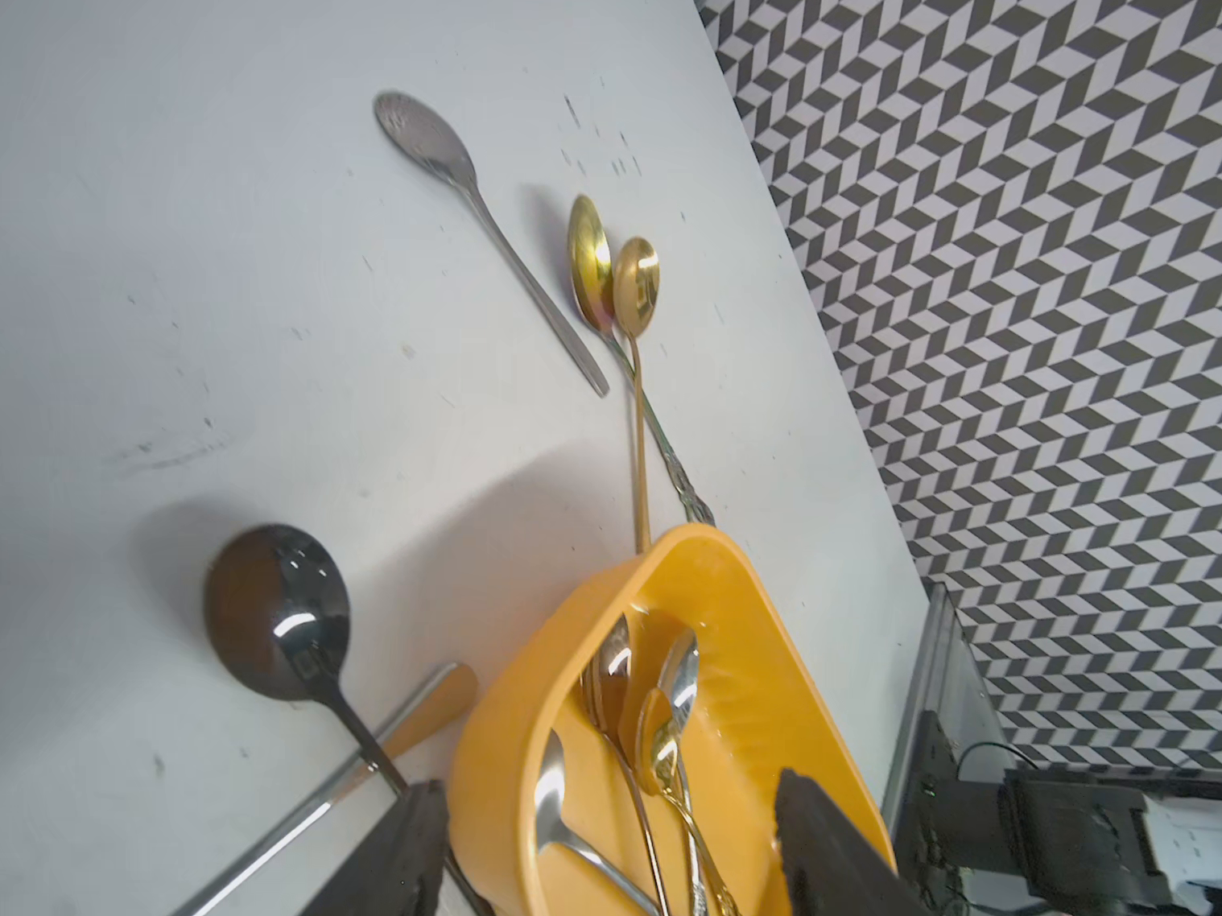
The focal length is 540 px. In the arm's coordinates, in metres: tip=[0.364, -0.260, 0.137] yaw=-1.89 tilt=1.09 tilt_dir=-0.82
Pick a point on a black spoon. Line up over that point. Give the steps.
Black spoon: at (277, 611)
Spot straight below the gripper: (338, 769)
Gap right in the image ≈ -0.032 m
Gap up in the image ≈ 0.040 m
Image right, in the arm's axes = (cos(yaw), sin(yaw)) = (cos(-1.89), sin(-1.89)) = (-0.314, -0.949)
Image up, in the arm's axes = (-sin(yaw), cos(yaw)) = (0.949, -0.314)
Move = gap right × image right + gap up × image up = -0.032 × (-0.314, -0.949) + 0.040 × (0.949, -0.314) = (0.048, 0.018) m
Target = tip + move = (0.364, -0.260) + (0.048, 0.018) = (0.412, -0.242) m
Length of the move = √(0.048² + 0.018²) = 0.051 m
Lined up before moving (within 0.02 m)? 0.051 ≥ 0.02, so no
